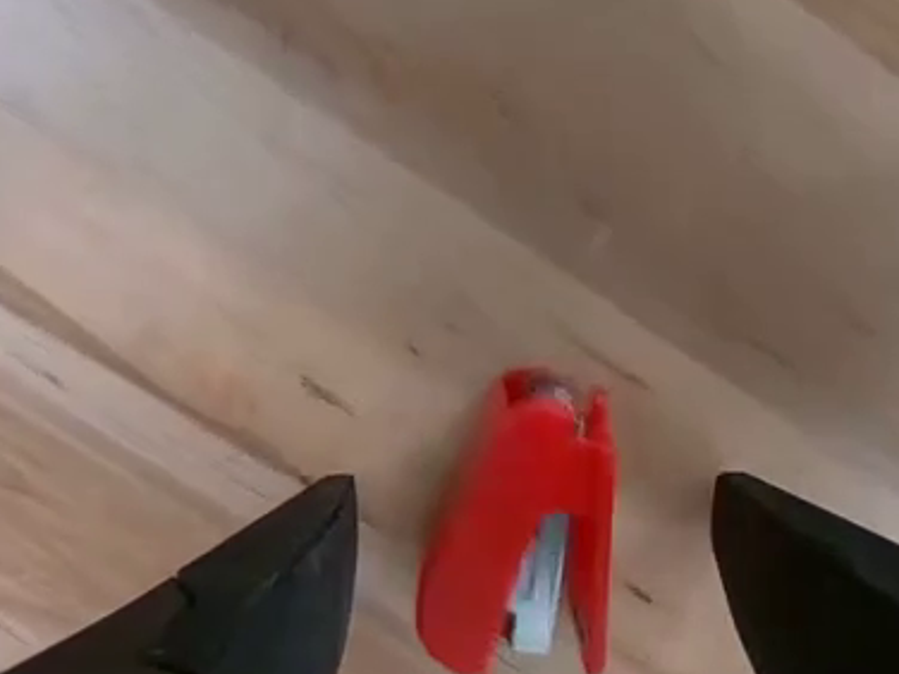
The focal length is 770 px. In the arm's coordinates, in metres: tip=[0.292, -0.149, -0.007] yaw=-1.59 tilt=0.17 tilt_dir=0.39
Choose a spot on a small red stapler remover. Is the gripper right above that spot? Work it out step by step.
Small red stapler remover: at (524, 527)
Going straight down, the gripper lands at: (545, 502)
Error right in the image ≈ -0.003 m
Error up in the image ≈ 0.001 m
Image right, in the arm's axes = (cos(yaw), sin(yaw)) = (cos(-1.59), sin(-1.59)) = (-0.019, -1.000)
Image up, in the arm's axes = (-sin(yaw), cos(yaw)) = (1.000, -0.019)
Move = error right × image right + error up × image up = -0.003 × (-0.019, -1.000) + 0.001 × (1.000, -0.019) = (0.001, 0.003) m
Goal = tip + move = (0.292, -0.149) + (0.001, 0.003) = (0.293, -0.146) m
Length of the move = √(0.001² + 0.003²) = 0.003 m
Lined up (within 0.02 m)? 0.003 < 0.02, so yes
